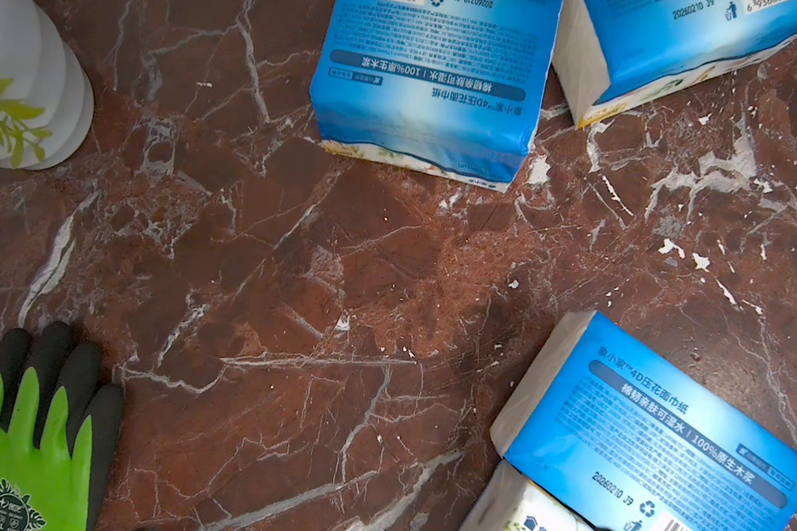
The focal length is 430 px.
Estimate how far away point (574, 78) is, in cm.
28.2
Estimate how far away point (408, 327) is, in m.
0.306
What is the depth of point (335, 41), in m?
0.250
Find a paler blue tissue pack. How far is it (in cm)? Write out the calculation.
Position in the image: (429, 81)
Edges: (324, 46), (542, 97)
Apparent size = sqrt((542 - 324)^2 + (97 - 46)^2) = 224 px
Actual size: about 12.7 cm
Distance from the camera = focal length * actual size / apparent size = 430 * 12.7 / 224 = 24.4 cm
